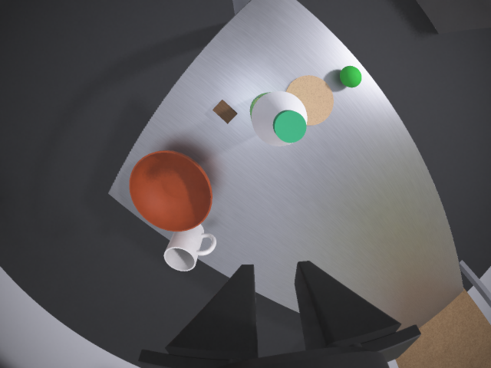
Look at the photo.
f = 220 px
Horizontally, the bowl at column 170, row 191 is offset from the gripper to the left.
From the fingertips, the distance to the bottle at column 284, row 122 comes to 0.13 meters.
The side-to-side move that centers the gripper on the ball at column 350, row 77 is 0.17 meters to the right.
